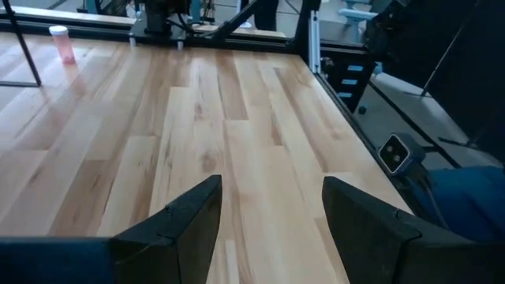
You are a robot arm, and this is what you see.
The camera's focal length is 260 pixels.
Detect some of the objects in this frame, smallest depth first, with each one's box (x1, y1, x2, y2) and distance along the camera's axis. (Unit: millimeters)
1. pink plastic cup: [49, 26, 75, 65]; 452 mm
2. black metal stand: [129, 13, 186, 46]; 594 mm

